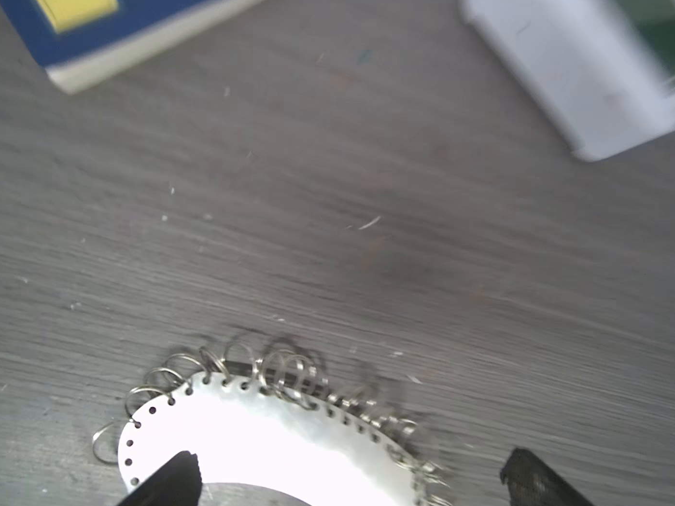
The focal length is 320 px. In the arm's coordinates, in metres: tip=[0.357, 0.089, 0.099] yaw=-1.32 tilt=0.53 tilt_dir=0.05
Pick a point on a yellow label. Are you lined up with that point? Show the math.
Yellow label: pixel (72, 6)
Going straight down, the gripper lands at: (334, 384)
Gap right in the picture ≈ -0.124 m
Gap up in the picture ≈ 0.173 m
Picture right, in the arm's axes = (cos(yaw), sin(yaw)) = (cos(-1.32), sin(-1.32)) = (0.248, -0.969)
Picture up, in the arm's axes = (-sin(yaw), cos(yaw)) = (0.969, 0.248)
Move = gap right × picture right + gap up × picture up = -0.124 × (0.248, -0.969) + 0.173 × (0.969, 0.248) = (0.137, 0.163) m
Target = tip + move = (0.357, 0.089) + (0.137, 0.163) = (0.494, 0.252) m
Distance to move = √(0.137² + 0.163²) = 0.213 m
Lined up (within 0.02 m)? 0.213 ≥ 0.02, so no
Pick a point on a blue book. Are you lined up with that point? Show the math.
Blue book: pixel (88, 31)
Going straight down, the gripper lands at: (334, 384)
Gap right in the picture ≈ -0.117 m
Gap up in the picture ≈ 0.163 m
Picture right, in the arm's axes = (cos(yaw), sin(yaw)) = (cos(-1.32), sin(-1.32)) = (0.248, -0.969)
Picture up, in the arm's axes = (-sin(yaw), cos(yaw)) = (0.969, 0.248)
Move = gap right × picture right + gap up × picture up = -0.117 × (0.248, -0.969) + 0.163 × (0.969, 0.248) = (0.129, 0.154) m
Target = tip + move = (0.357, 0.089) + (0.129, 0.154) = (0.486, 0.243) m
Distance to move = √(0.129² + 0.154²) = 0.201 m
Lined up (within 0.02 m)? 0.201 ≥ 0.02, so no
